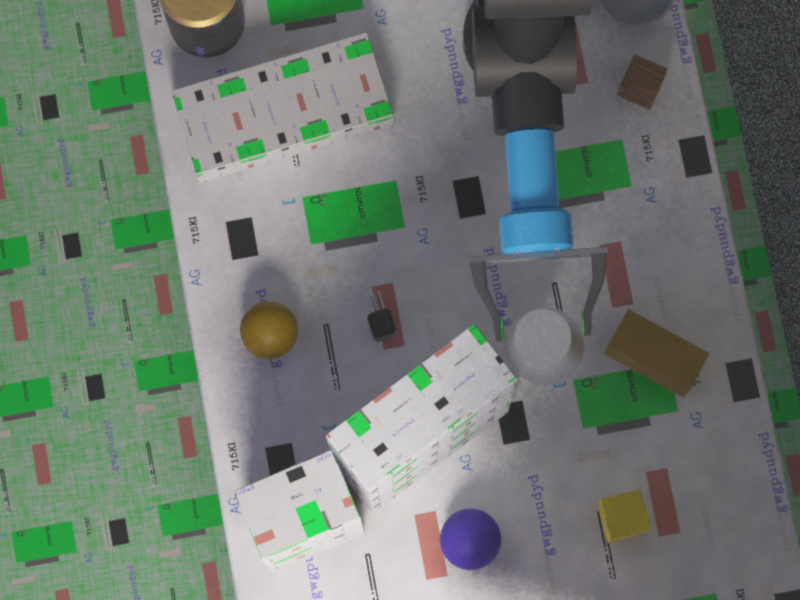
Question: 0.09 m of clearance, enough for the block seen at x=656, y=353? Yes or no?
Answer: Yes

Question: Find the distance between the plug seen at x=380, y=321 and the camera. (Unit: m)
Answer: 2.28

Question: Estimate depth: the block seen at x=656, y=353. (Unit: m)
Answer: 2.26

